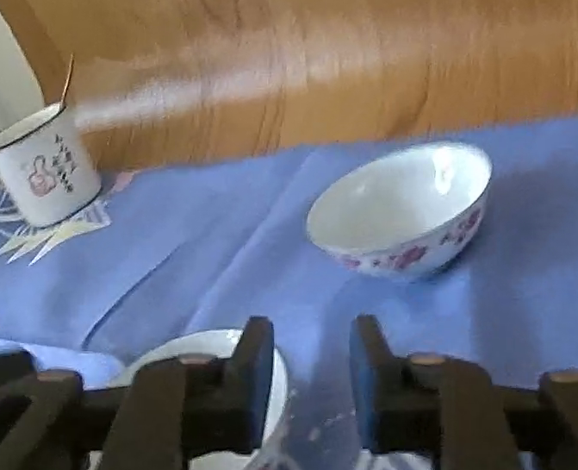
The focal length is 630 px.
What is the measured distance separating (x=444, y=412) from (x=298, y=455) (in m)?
0.18

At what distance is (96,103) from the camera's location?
0.65 meters

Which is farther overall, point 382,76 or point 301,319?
point 382,76

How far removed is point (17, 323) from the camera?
0.42 meters

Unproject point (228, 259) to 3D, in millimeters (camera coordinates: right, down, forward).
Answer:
(-37, 15, 393)

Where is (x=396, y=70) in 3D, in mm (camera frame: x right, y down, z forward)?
(83, -126, 477)

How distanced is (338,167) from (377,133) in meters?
0.05

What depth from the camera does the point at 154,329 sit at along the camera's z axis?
0.35m

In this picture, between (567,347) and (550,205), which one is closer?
(567,347)

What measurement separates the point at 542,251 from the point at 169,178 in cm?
34.0

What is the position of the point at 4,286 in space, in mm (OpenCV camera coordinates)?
(-229, 45, 481)

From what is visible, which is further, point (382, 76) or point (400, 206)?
point (382, 76)

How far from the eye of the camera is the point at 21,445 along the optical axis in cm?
7.0

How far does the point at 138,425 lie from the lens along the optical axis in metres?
0.08

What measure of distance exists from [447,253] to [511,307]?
0.04 meters

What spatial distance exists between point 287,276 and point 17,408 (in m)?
0.27

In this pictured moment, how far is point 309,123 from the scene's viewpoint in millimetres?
512

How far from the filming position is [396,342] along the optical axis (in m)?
0.27

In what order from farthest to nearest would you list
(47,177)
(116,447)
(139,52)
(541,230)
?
(139,52)
(47,177)
(541,230)
(116,447)

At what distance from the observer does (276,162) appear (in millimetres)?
485

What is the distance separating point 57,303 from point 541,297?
30.9cm

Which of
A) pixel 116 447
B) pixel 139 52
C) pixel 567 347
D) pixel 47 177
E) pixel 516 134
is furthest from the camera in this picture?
pixel 139 52

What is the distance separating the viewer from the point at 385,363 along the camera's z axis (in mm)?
102
